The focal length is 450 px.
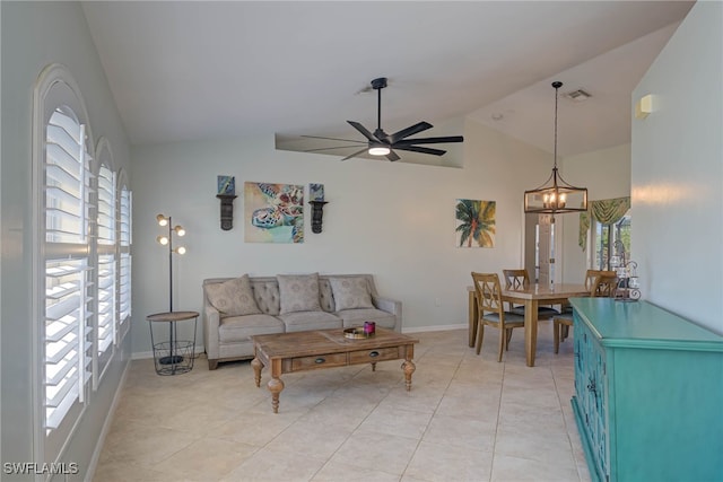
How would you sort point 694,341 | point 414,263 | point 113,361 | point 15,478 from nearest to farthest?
1. point 15,478
2. point 694,341
3. point 113,361
4. point 414,263

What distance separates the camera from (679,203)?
104 inches

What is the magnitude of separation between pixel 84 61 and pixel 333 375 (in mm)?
3343

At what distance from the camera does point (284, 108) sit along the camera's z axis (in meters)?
4.64

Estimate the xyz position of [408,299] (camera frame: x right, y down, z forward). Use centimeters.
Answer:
(71, 88, 671)

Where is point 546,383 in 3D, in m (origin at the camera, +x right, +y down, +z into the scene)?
(1.77, 1.36, 4.27)

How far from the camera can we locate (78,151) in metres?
2.02

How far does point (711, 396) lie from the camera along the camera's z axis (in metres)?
1.91

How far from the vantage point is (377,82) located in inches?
166

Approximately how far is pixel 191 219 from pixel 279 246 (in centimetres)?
113

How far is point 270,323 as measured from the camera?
491 centimetres

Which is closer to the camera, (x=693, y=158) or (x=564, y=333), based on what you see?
(x=693, y=158)

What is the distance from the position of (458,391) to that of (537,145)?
5139 mm

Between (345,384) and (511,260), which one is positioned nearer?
(345,384)

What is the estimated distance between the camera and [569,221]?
7812 millimetres

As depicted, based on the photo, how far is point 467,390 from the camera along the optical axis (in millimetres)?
4039

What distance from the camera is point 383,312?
223 inches

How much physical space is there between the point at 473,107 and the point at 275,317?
12.9 ft

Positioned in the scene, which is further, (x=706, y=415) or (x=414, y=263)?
(x=414, y=263)

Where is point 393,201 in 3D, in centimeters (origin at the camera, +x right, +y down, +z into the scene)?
(48, -59, 660)

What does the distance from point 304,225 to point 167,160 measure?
184 centimetres

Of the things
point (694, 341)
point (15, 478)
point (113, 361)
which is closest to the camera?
point (15, 478)

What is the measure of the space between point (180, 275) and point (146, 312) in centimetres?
55
